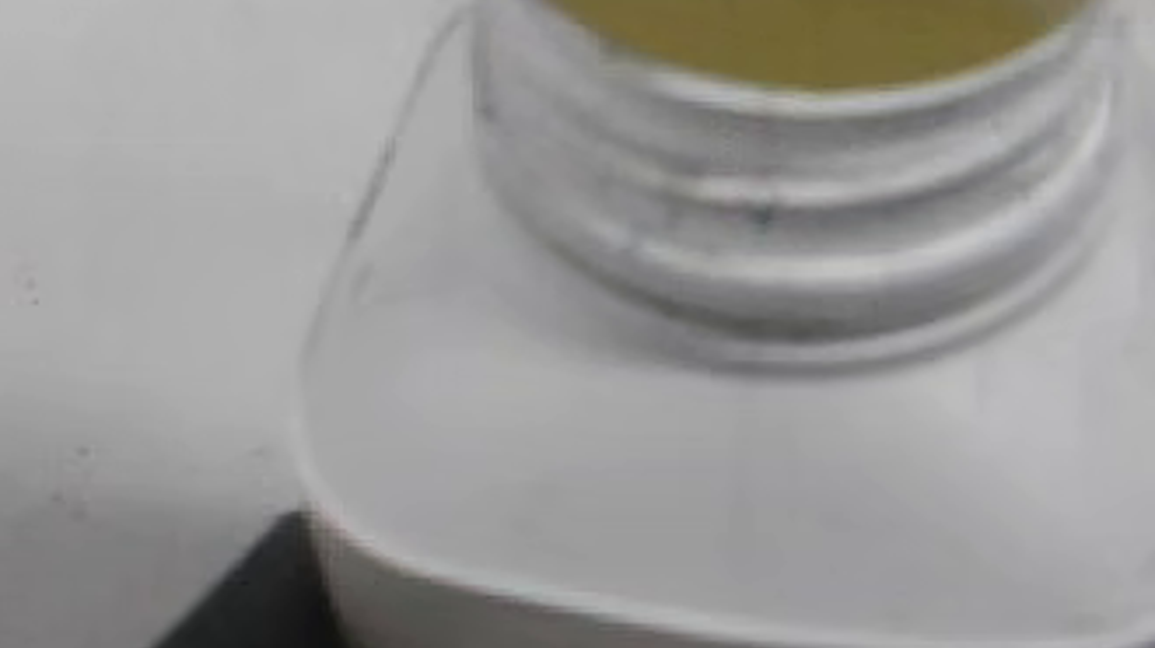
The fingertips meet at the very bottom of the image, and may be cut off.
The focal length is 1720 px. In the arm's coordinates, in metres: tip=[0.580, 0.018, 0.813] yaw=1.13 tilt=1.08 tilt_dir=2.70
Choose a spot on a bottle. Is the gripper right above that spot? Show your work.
Bottle: at (782, 513)
Going straight down, the gripper lands at: (749, 643)
Error right in the image ≈ 0.001 m
Error up in the image ≈ -0.004 m
Image right, in the arm's axes = (cos(yaw), sin(yaw)) = (cos(1.13), sin(1.13)) = (0.427, 0.904)
Image up, in the arm's axes = (-sin(yaw), cos(yaw)) = (-0.904, 0.427)
Move = error right * image right + error up * image up = 0.001 * (0.427, 0.904) + (-0.004) * (-0.904, 0.427) = (0.004, -0.001) m
Target = tip + move = (0.580, 0.018) + (0.004, -0.001) = (0.584, 0.017) m
Length of the move = sqrt(0.004^2 + (-0.001)^2) = 0.004 m
Lined up (within 0.02 m)? 0.004 < 0.02, so yes
